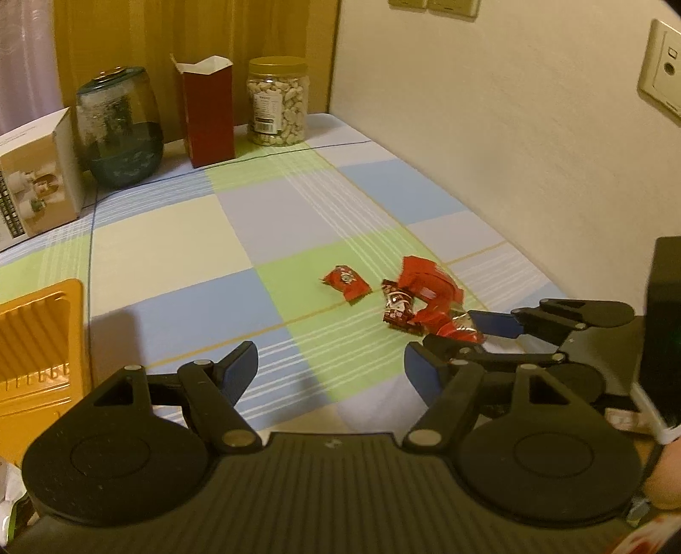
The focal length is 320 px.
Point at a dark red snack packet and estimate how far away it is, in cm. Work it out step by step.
Location: (344, 278)
Edges: (332, 271), (362, 295)
Size in pixels = sqrt((362 - 332)^2 + (295 - 271)^2) = 38 px
Actual size ≈ 3.5 cm
Depth = focal length * actual size / size in pixels = 320 * 3.5 / 38 = 29.5 cm
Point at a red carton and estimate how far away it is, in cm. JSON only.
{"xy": [204, 83], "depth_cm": 34.0}
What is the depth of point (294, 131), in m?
0.48
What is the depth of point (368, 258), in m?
0.32
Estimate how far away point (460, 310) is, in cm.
26.4
